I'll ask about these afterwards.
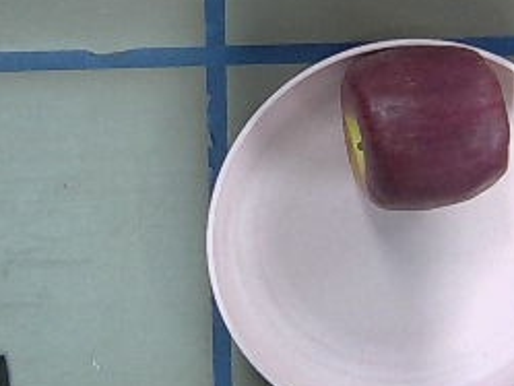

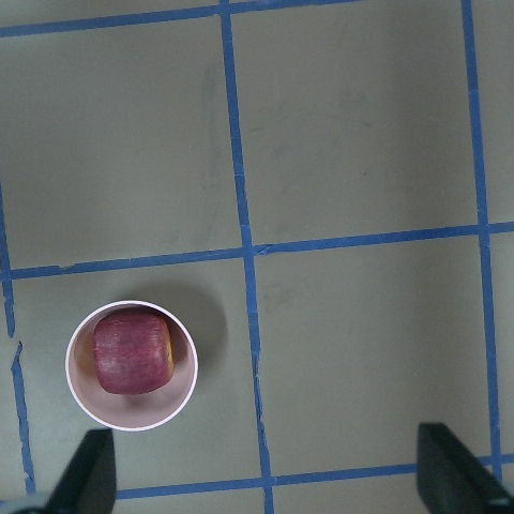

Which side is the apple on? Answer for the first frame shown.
Right.
